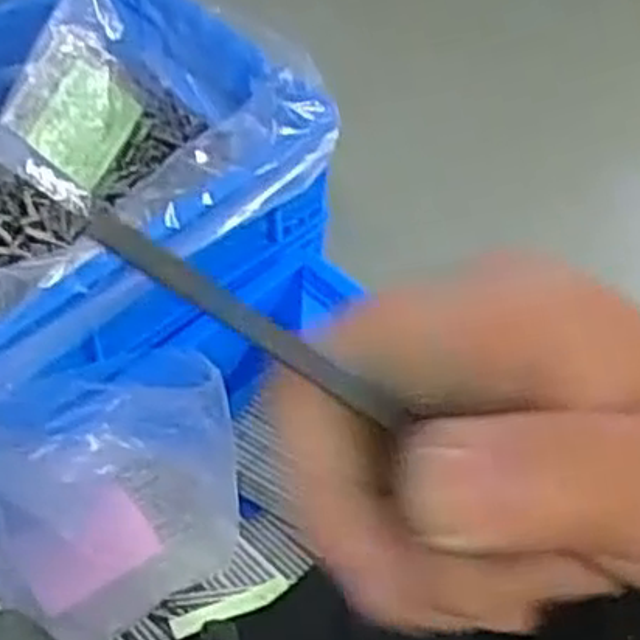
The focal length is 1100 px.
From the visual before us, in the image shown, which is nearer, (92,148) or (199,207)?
(199,207)

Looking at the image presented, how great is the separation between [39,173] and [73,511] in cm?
27.1

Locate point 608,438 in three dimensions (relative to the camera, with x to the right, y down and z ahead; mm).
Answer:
(41, 17, 158)

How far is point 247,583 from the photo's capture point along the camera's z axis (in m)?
0.812

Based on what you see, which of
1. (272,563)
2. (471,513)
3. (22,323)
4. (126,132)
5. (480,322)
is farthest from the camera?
(126,132)

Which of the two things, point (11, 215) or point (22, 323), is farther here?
point (11, 215)

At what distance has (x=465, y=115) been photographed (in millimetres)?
2103

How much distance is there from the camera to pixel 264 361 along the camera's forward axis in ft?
2.990

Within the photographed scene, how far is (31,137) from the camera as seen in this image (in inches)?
33.76

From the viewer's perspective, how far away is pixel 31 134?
0.856 metres

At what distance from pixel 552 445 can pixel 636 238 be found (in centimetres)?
188.0

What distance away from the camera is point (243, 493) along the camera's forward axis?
0.862 m

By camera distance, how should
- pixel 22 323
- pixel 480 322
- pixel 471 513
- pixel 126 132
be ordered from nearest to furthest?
pixel 471 513 < pixel 480 322 < pixel 22 323 < pixel 126 132

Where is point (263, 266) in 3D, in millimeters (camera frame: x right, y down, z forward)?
(-47, -43, 908)

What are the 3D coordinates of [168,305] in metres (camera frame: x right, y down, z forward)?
(-0.116, -0.011, 0.839)

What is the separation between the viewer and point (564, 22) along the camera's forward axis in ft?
6.222

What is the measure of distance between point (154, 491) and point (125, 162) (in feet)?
0.949

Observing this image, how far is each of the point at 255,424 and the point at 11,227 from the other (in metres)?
0.249

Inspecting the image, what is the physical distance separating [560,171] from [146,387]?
1390mm

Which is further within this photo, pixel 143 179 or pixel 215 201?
pixel 143 179

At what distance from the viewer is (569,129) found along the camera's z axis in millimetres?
1964

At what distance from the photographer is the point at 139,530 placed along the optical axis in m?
0.762

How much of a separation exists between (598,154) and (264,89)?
1.174 metres
